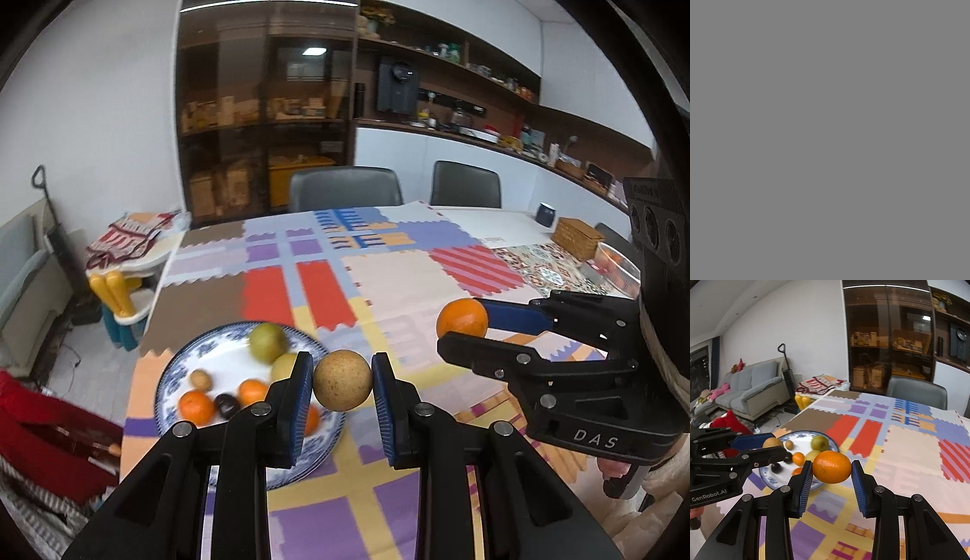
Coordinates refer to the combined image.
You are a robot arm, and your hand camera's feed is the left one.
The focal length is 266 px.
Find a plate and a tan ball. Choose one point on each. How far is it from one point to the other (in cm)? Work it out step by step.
Plate: pixel (172, 379), depth ≈ 25.5 cm
Tan ball: pixel (342, 379), depth ≈ 11.0 cm
Difference across the image ≈ 21.0 cm
Depth difference = 25.5 - 11.0 = 14.5 cm
Total distance = sqrt(difference across the image^2 + depth difference^2) = sqrt(21.0^2 + 14.5^2) = 25.5 cm
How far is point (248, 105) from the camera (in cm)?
97.5
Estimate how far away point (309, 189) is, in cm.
72.2
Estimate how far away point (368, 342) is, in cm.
34.3
